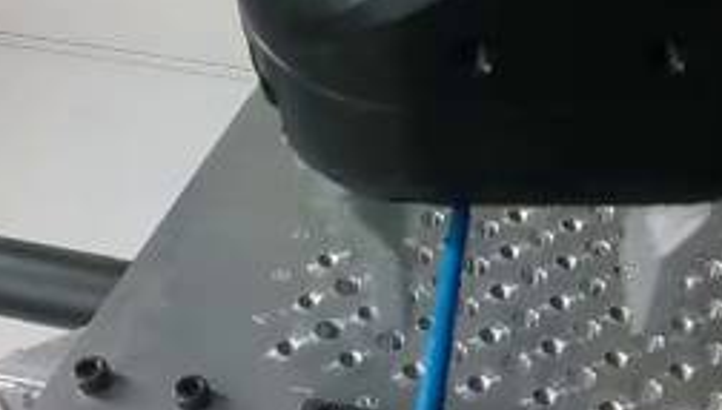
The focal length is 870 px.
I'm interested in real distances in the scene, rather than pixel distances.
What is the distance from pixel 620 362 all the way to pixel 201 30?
1.42 meters

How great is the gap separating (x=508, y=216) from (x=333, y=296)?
7.4 centimetres

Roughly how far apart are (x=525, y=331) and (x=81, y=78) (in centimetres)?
150.0

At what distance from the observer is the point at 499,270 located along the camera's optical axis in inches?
11.62

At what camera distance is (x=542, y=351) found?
267mm

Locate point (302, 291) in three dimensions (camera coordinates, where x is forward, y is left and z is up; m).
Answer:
(0.291, 0.019, -0.029)

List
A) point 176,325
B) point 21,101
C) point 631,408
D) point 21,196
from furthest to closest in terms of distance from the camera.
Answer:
1. point 21,101
2. point 21,196
3. point 176,325
4. point 631,408

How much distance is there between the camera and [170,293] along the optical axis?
11.45 inches

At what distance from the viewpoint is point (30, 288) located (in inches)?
13.35

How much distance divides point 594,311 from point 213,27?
4.543ft

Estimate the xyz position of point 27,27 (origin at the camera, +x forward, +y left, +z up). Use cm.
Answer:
(169.7, 60.3, 32.0)

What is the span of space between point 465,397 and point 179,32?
1.44 m

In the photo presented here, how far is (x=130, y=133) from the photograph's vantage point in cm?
151.8

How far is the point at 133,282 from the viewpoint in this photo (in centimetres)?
29.6

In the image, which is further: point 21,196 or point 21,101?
point 21,101

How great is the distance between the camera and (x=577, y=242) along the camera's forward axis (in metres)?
0.30

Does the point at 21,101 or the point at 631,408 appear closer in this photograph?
the point at 631,408

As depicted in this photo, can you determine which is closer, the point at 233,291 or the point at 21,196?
the point at 233,291

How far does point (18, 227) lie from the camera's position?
1.35 metres

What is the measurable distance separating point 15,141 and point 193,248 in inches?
51.50

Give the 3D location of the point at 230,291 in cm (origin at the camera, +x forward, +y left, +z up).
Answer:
(29.2, 4.3, -2.8)

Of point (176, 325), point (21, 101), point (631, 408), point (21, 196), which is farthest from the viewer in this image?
point (21, 101)

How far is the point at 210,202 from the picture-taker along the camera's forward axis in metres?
0.33
